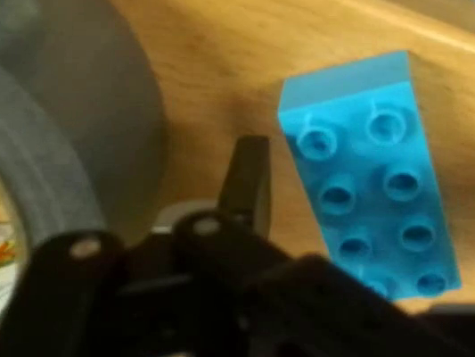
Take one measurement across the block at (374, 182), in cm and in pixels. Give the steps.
True size ≈ 3.1 cm
Opposite edges: (307, 199), (433, 169)
Size in the image = sqrt((433 - 307)^2 + (199 - 169)^2) = 130 px
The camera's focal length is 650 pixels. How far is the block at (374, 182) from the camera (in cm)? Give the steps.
Depth = focal length * true size / size in the image = 650 * 3.1 / 130 = 15.5 cm
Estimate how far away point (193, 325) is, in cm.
11.2
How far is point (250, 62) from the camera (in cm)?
16.7
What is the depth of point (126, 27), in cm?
16.1
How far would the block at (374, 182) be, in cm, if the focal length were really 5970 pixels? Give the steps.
Depth = focal length * true size / size in the image = 5970 * 3.1 / 130 = 142.4 cm
